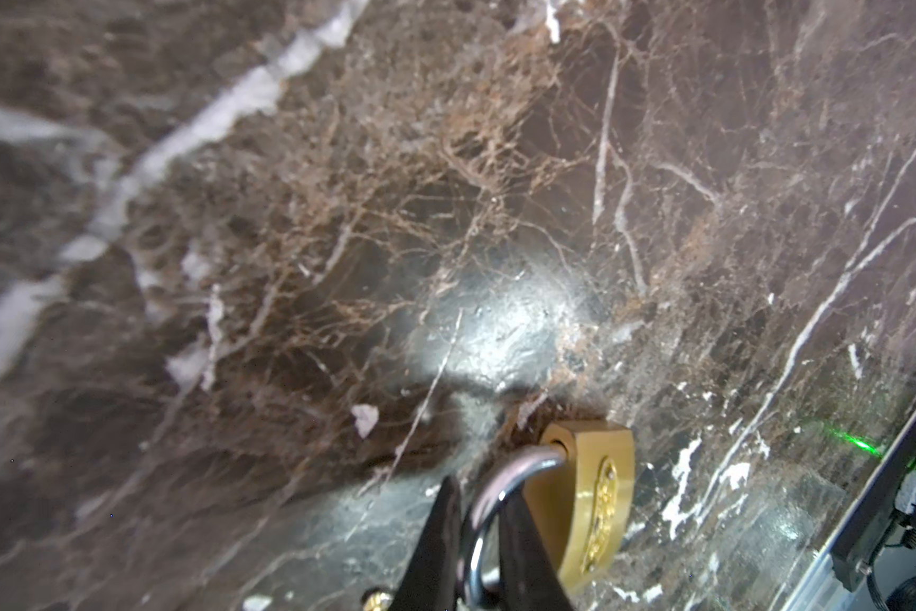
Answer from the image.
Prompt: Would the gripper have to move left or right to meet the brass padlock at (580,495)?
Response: right

